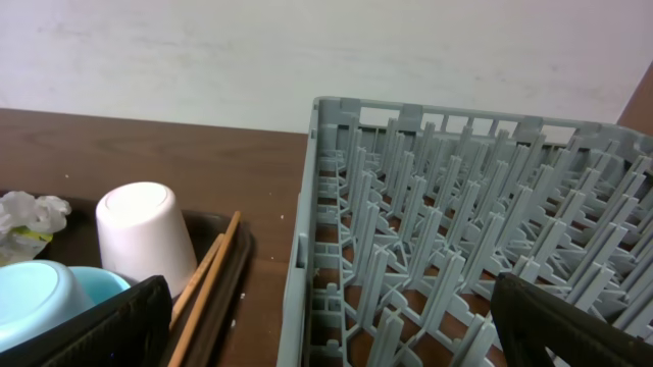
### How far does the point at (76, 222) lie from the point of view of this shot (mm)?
It's about 345 mm away.

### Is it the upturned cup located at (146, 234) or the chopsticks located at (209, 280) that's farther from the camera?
I think the chopsticks.

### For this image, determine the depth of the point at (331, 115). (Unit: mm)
489 mm from the camera.

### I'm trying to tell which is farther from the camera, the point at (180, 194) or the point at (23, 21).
The point at (23, 21).

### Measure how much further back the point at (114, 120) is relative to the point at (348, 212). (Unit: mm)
Just about 193 mm.

